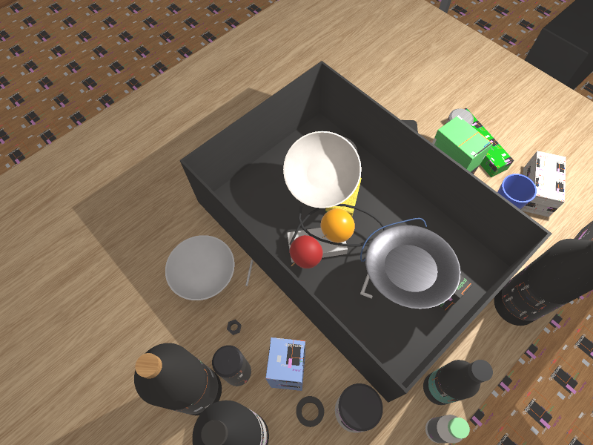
which is nearer, the bowl located at 322,169 or the bottle located at 456,381
the bottle
which is nearer, the spot at pixel 239,84 or the box located at 546,182
the box located at 546,182
which is nearer, the spot at pixel 457,395 or the spot at pixel 192,298
the spot at pixel 457,395
which is nearer, the spot at pixel 77,374 or the spot at pixel 375,167
the spot at pixel 77,374
